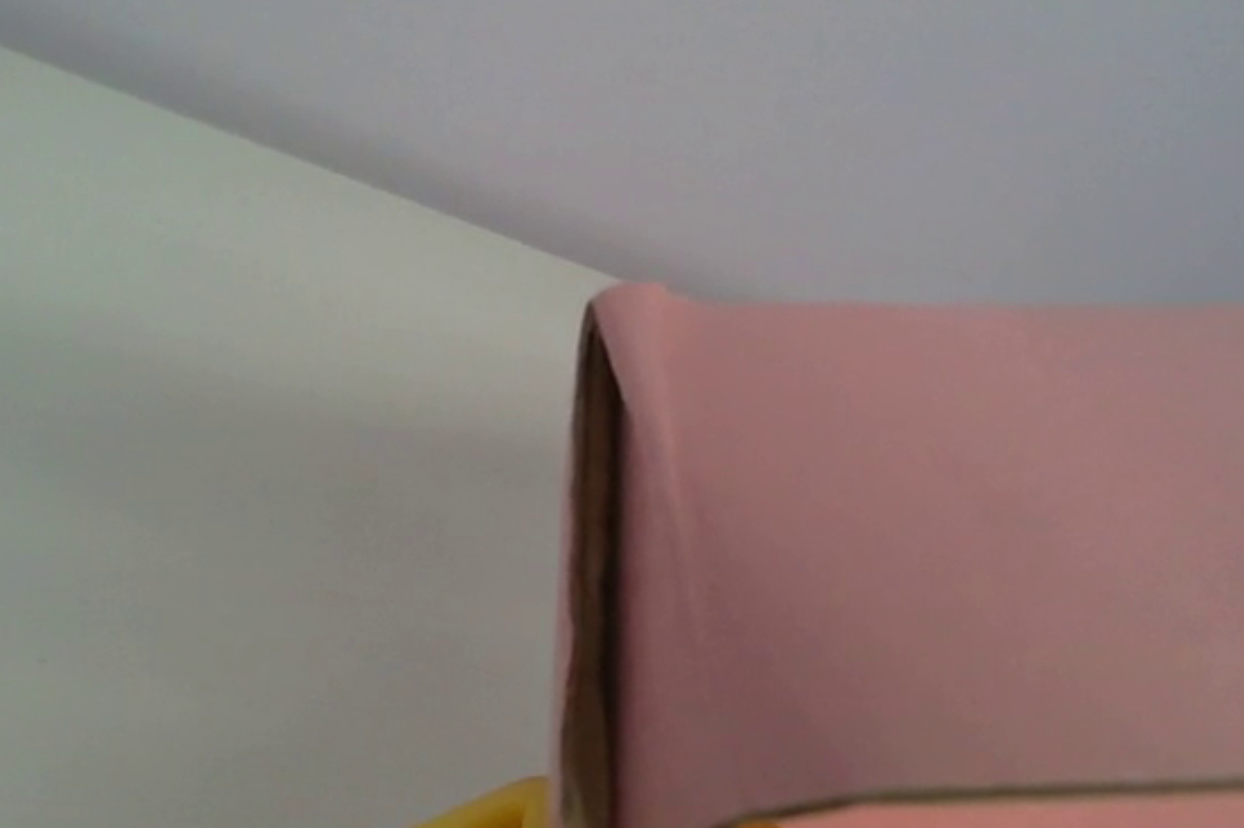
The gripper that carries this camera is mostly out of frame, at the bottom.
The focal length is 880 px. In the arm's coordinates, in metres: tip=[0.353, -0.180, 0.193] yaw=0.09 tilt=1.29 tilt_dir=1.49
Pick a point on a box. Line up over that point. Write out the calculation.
Box: pixel (954, 590)
Where the gripper would land: (604, 826)
Error right in the picture ≈ -0.003 m
Error up in the picture ≈ -0.004 m
Picture right, in the arm's axes = (cos(yaw), sin(yaw)) = (cos(0.09), sin(0.09)) = (0.996, 0.090)
Picture up, in the arm's axes = (-sin(yaw), cos(yaw)) = (-0.090, 0.996)
Move = error right × picture right + error up × picture up = -0.003 × (0.996, 0.090) + (-0.004) × (-0.090, 0.996) = (-0.003, -0.004) m
New position = tip + move = (0.353, -0.180) + (-0.003, -0.004) = (0.350, -0.184) m
Length of the move = √((-0.003)² + (-0.004)²) = 0.005 m
Lined up before the move (within 0.02 m)? 0.005 < 0.02, so yes
